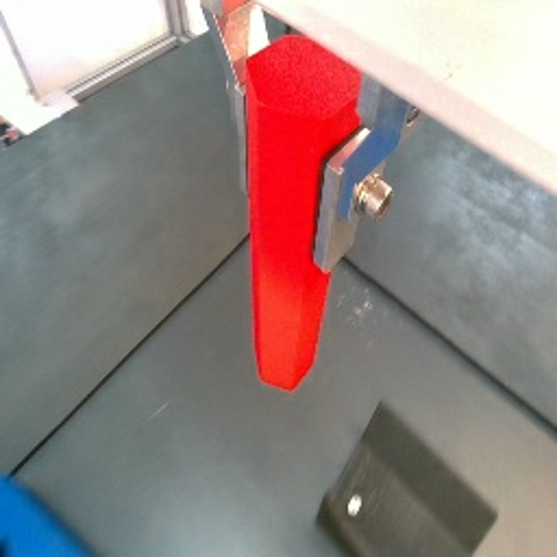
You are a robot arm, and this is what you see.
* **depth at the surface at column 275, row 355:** 0.20 m
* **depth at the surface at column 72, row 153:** 0.37 m
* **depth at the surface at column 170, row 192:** 0.43 m
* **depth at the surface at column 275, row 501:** 0.34 m
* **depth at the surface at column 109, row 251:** 0.40 m
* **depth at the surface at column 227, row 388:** 0.39 m
